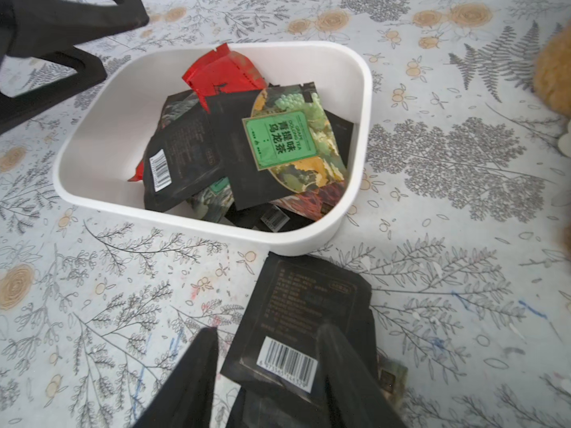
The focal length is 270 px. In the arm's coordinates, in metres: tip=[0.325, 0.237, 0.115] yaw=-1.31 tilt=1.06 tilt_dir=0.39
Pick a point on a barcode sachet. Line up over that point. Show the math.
Barcode sachet: pixel (286, 313)
Spot straight below the gripper: (300, 357)
Gap right in the image ≈ -0.009 m
Gap up in the image ≈ 0.024 m
Image right, in the arm's axes = (cos(yaw), sin(yaw)) = (cos(-1.31), sin(-1.31)) = (0.258, -0.966)
Image up, in the arm's axes = (-sin(yaw), cos(yaw)) = (0.966, 0.258)
Move = gap right × image right + gap up × image up = -0.009 × (0.258, -0.966) + 0.024 × (0.966, 0.258) = (0.021, 0.015) m
New position = tip + move = (0.325, 0.237) + (0.021, 0.015) = (0.346, 0.252) m
Length of the move = √(0.021² + 0.015²) = 0.026 m
Already lined up (within 0.02 m)? 0.026 ≥ 0.02, so no
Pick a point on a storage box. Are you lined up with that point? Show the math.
Storage box: pixel (95, 143)
Spot straight below the gripper: (300, 357)
Gap right in the image ≈ -0.175 m
Gap up in the image ≈ 0.158 m
Image right, in the arm's axes = (cos(yaw), sin(yaw)) = (cos(-1.31), sin(-1.31)) = (0.258, -0.966)
Image up, in the arm's axes = (-sin(yaw), cos(yaw)) = (0.966, 0.258)
Move = gap right × image right + gap up × image up = -0.175 × (0.258, -0.966) + 0.158 × (0.966, 0.258) = (0.107, 0.210) m
New position = tip + move = (0.325, 0.237) + (0.107, 0.210) = (0.432, 0.447) m
Length of the move = √(0.107² + 0.210²) = 0.236 m
Lined up (within 0.02 m)? 0.236 ≥ 0.02, so no
